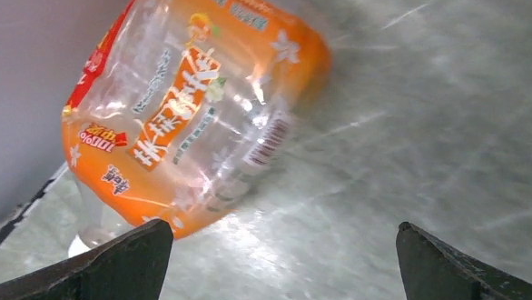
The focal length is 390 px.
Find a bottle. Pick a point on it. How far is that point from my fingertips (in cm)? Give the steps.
Where the fingertips would meet: pixel (282, 228), depth ~ 14.9 cm
Bottle: pixel (210, 62), depth ~ 19.6 cm
Forward = object depth - fingertip depth = 19.6 - 14.9 = 4.7 cm
Right of the fingertips ~ -3.8 cm
Down from the fingertips ~ -7.8 cm
Total distance = sqrt(forward**2 + right**2 + down**2) = sqrt(4.7**2 + (-3.8)**2 + (-7.8)**2) = 9.9 cm
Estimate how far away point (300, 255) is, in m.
0.267
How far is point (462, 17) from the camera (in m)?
0.236
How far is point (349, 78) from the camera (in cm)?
25.1
